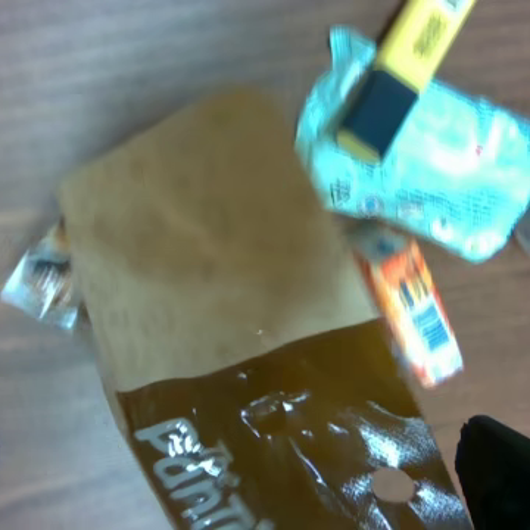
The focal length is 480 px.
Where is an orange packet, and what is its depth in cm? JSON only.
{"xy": [398, 274], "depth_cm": 20.8}
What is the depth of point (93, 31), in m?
0.21
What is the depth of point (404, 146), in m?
0.22
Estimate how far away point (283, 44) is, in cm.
21.9
